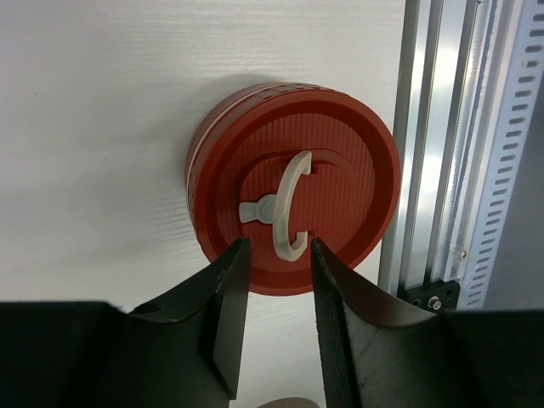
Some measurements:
Depth estimate for the cream loop handle seen at (x=286, y=205), please.
A: 0.07 m
B: 0.15 m
C: 0.04 m
B: 0.15 m
If I'm looking through this camera, how far away is the red round lid seen at (x=294, y=187)?
A: 0.03 m
B: 0.15 m
C: 0.06 m
D: 0.09 m
B: 0.15 m
Could you estimate how far the aluminium rail seen at (x=433, y=170) is from the camera?
A: 0.60 m
B: 0.27 m
B: 0.27 m
Which is at a greater distance from the camera, the surface at (x=213, y=255) or the surface at (x=406, y=263)?
A: the surface at (x=406, y=263)
B: the surface at (x=213, y=255)
A: the surface at (x=406, y=263)
between the surface at (x=29, y=263) and the surface at (x=120, y=31) which is further from camera
A: the surface at (x=120, y=31)
B: the surface at (x=29, y=263)
B: the surface at (x=29, y=263)
Please verify whether the lens is less than 0.1 m from the surface at (x=430, y=201).
A: Yes
B: No
B: No
